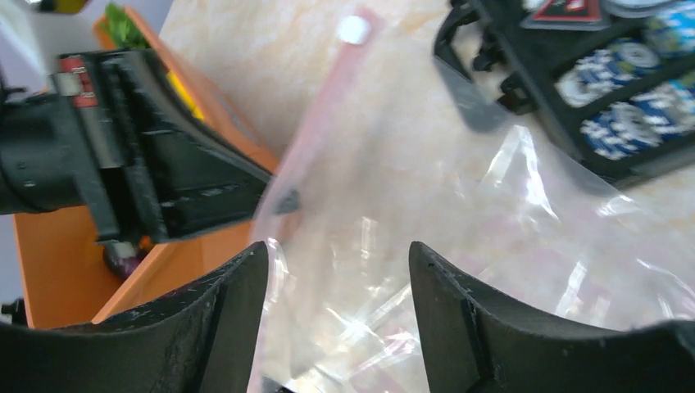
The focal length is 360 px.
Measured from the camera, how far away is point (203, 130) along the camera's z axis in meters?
0.200

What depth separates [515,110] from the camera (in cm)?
31.1

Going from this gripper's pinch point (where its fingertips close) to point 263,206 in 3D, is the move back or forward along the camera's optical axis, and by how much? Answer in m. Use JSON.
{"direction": "forward", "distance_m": 0.067}

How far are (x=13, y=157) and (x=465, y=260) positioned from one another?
32.7cm

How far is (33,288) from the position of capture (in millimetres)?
363

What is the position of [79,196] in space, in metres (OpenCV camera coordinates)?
(-0.137, -0.001, 0.179)

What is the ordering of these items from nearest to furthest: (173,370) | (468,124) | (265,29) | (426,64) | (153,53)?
(173,370) → (153,53) → (468,124) → (426,64) → (265,29)

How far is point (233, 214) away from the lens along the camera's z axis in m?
0.214

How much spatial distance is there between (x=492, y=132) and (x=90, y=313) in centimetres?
47.3

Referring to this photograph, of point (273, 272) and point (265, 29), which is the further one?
point (265, 29)

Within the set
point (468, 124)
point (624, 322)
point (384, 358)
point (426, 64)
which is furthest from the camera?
point (426, 64)

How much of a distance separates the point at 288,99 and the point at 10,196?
0.369 metres

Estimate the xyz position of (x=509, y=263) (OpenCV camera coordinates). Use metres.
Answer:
(0.145, 0.058, 0.318)

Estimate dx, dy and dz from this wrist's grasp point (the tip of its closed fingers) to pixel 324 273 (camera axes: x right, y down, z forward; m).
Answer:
(-0.022, 0.064, 0.251)

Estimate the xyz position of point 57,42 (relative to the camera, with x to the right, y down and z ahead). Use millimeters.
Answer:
(-135, -73, 163)

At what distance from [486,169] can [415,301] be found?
0.250m

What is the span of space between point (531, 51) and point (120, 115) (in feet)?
1.045

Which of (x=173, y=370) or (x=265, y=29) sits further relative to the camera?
(x=265, y=29)

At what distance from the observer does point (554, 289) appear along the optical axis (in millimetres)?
297

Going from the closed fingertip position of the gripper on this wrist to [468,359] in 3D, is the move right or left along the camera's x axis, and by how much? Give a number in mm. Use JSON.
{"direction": "right", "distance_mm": 31}

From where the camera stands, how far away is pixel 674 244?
0.270 m

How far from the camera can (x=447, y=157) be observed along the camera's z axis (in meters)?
0.371

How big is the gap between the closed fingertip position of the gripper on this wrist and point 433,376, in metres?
0.061

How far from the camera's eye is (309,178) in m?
0.446

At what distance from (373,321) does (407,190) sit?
141 millimetres

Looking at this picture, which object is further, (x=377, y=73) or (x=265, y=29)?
(x=265, y=29)

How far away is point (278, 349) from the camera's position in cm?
39.9
